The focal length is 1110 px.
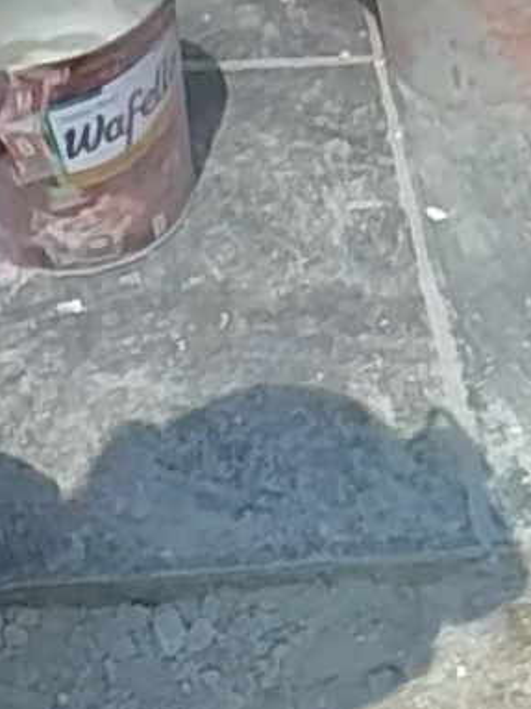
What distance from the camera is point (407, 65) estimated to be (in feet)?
2.513

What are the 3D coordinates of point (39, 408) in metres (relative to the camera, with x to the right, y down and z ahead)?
(-0.127, 0.030, 0.624)

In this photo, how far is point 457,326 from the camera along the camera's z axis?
0.659 m

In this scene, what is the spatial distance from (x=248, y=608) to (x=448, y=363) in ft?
0.600

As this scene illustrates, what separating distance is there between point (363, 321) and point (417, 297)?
38 millimetres

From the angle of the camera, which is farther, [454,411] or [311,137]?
[311,137]

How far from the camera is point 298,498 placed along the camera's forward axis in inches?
23.17

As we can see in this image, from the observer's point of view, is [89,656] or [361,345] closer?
[89,656]

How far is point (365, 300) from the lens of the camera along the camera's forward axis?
26.49 inches

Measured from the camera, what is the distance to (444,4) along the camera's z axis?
69.3 centimetres

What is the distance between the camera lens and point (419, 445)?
0.609 m

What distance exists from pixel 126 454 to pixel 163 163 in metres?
0.177

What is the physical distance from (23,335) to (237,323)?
4.98 inches

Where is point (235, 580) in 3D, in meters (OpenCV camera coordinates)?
(-0.015, 0.117, 0.575)

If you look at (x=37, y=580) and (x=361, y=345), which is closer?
(x=37, y=580)

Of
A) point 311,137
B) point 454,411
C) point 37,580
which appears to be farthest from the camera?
point 311,137

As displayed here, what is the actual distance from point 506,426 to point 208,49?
379 mm

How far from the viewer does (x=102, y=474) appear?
597mm

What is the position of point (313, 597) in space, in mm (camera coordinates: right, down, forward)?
(25, 127, 581)

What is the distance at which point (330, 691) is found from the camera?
1.903ft

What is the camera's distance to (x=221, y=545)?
0.573 m

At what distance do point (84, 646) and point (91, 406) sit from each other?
132mm

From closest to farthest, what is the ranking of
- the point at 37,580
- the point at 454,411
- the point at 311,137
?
the point at 37,580, the point at 454,411, the point at 311,137
